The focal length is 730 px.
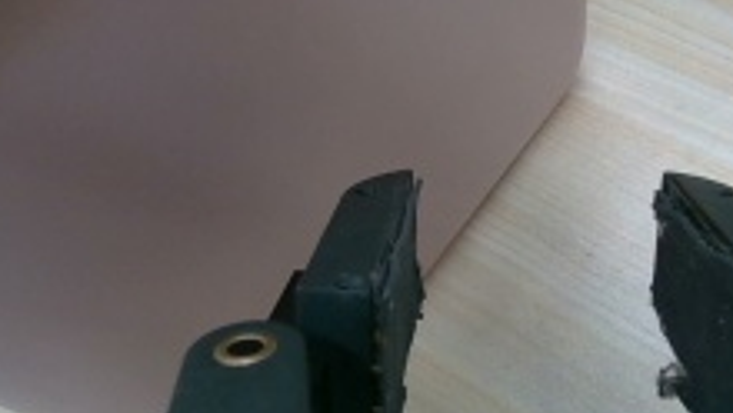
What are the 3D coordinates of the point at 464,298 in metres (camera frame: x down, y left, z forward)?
(0.022, -0.024, 0.173)

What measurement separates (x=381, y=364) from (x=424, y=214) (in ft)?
0.285

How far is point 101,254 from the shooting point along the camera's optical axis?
8.5cm

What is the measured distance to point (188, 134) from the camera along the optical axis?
3.24 inches

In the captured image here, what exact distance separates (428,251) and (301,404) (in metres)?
0.109

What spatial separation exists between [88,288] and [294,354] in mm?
34

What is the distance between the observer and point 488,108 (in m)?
0.160

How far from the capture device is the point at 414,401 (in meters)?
0.163

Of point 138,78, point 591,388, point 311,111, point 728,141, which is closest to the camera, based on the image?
point 138,78

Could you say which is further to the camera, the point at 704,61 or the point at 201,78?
the point at 704,61

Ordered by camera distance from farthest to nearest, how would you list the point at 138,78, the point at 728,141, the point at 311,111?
the point at 728,141 > the point at 311,111 > the point at 138,78

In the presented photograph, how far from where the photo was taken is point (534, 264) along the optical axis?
0.172 m

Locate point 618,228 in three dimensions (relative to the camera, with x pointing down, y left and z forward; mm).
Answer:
(5, -62, 172)

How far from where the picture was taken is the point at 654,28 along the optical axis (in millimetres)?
200

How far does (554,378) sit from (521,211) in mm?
43

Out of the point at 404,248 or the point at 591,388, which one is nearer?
the point at 404,248

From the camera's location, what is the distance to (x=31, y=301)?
86 millimetres

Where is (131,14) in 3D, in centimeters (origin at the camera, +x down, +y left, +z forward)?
(-1.8, 2.1, 7.0)

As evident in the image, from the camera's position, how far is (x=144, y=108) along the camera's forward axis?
0.251 ft

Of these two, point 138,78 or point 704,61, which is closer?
point 138,78

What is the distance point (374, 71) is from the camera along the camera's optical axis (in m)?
0.102

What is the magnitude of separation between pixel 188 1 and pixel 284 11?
1.3 centimetres
